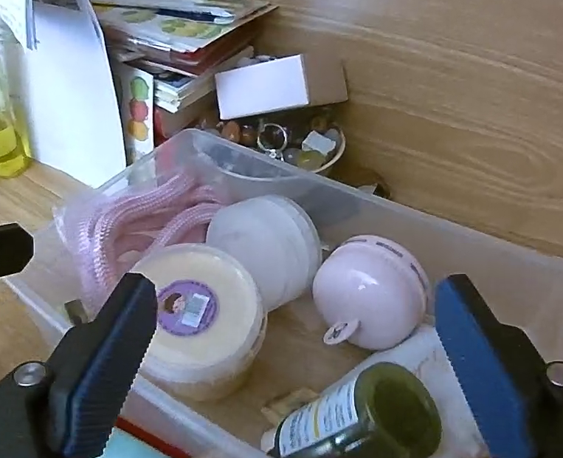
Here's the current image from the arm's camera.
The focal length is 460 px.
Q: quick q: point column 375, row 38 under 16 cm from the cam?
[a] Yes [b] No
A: b
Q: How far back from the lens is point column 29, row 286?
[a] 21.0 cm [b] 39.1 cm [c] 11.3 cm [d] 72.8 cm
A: a
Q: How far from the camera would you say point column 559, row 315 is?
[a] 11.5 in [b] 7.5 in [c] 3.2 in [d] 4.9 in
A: b
